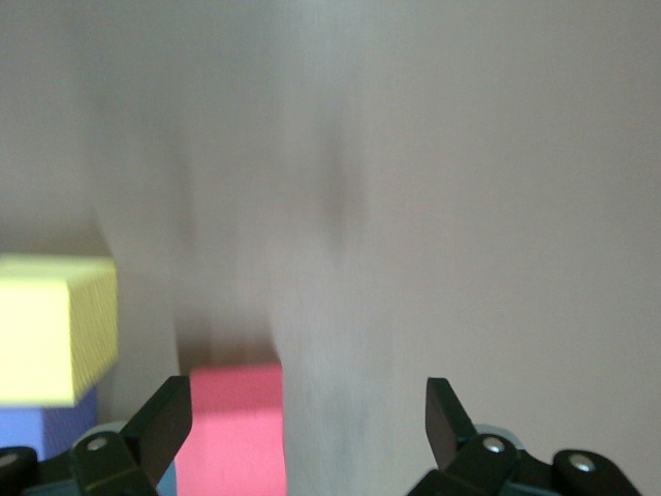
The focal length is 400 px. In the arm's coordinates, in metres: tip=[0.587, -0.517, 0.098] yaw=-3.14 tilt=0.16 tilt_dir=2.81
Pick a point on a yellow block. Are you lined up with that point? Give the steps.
Yellow block: at (52, 326)
Where the gripper would land: (295, 324)
Gap right in the picture ~ -0.118 m
Gap up in the picture ~ 0.026 m
Picture right, in the arm's axes = (cos(yaw), sin(yaw)) = (cos(-3.14), sin(-3.14)) = (-1.000, -0.002)
Picture up, in the arm's axes = (-sin(yaw), cos(yaw)) = (0.002, -1.000)
Move = gap right * picture right + gap up * picture up = -0.118 * (-1.000, -0.002) + 0.026 * (0.002, -1.000) = (0.118, -0.026) m
New position = tip + move = (0.587, -0.517) + (0.118, -0.026) = (0.705, -0.543) m
Length of the move = sqrt(0.118**2 + (-0.026)**2) = 0.121 m
Lined up (within 0.02 m)? 0.121 >= 0.02, so no
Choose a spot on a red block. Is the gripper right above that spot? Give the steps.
Red block: at (238, 424)
Where the gripper would land: (295, 324)
Gap right in the picture ~ -0.033 m
Gap up in the picture ~ -0.029 m
Picture right, in the arm's axes = (cos(yaw), sin(yaw)) = (cos(-3.14), sin(-3.14)) = (-1.000, -0.002)
Picture up, in the arm's axes = (-sin(yaw), cos(yaw)) = (0.002, -1.000)
Move = gap right * picture right + gap up * picture up = -0.033 * (-1.000, -0.002) + (-0.029) * (0.002, -1.000) = (0.033, 0.029) m
New position = tip + move = (0.587, -0.517) + (0.033, 0.029) = (0.620, -0.488) m
Length of the move = sqrt(0.033**2 + 0.029**2) = 0.044 m
Lined up (within 0.02 m)? 0.044 >= 0.02, so no
